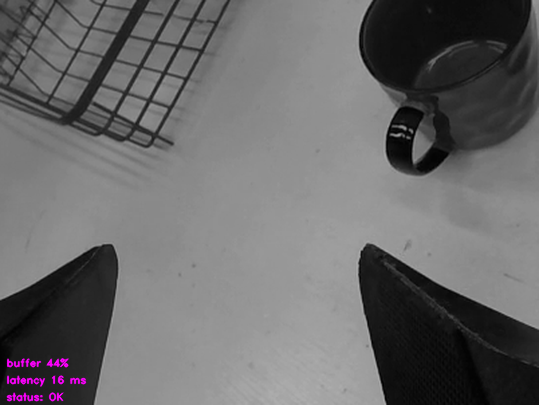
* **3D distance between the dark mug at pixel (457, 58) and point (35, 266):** 0.436 metres
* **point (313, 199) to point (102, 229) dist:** 0.219 metres
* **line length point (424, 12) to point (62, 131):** 0.422 metres
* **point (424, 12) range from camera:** 0.324 metres
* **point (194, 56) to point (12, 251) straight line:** 0.288 metres
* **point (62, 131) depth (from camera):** 0.584 metres
